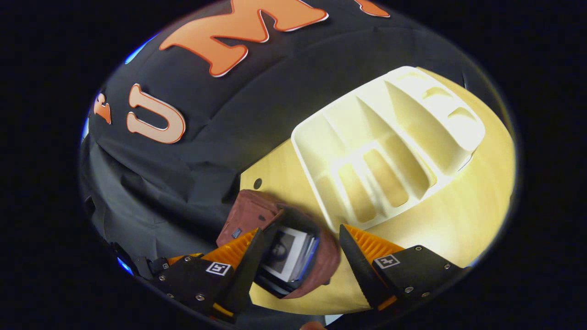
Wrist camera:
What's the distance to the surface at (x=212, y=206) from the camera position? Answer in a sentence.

From the viewpoint of this photo, the surface at (x=212, y=206) is 0.652 metres away.

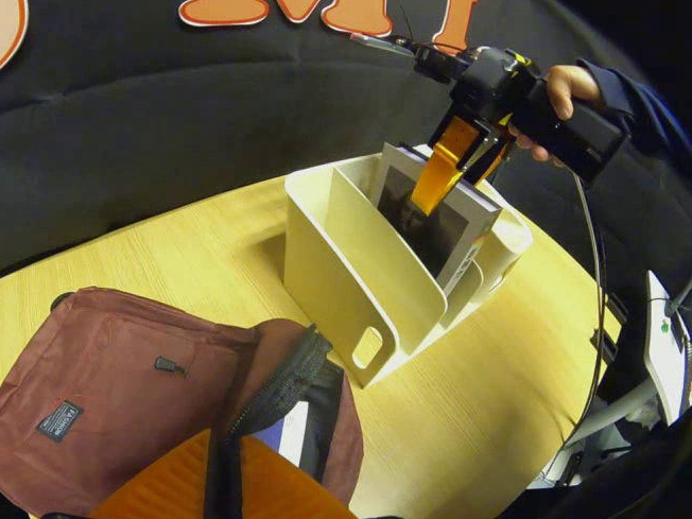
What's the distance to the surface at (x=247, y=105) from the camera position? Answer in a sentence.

From the viewpoint of this photo, the surface at (x=247, y=105) is 0.475 metres away.

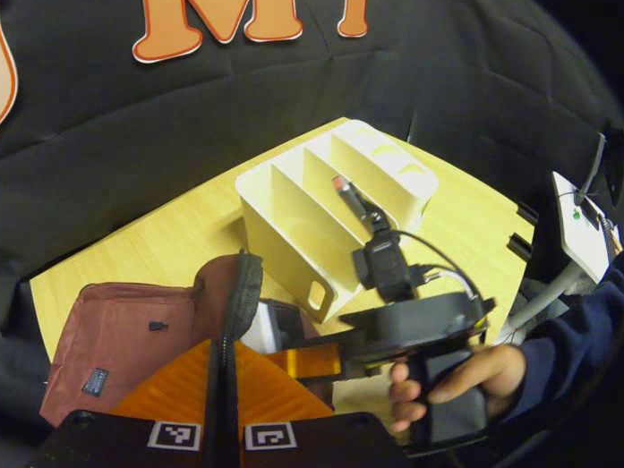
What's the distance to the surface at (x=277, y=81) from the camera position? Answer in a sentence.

From the viewpoint of this photo, the surface at (x=277, y=81) is 0.574 metres away.

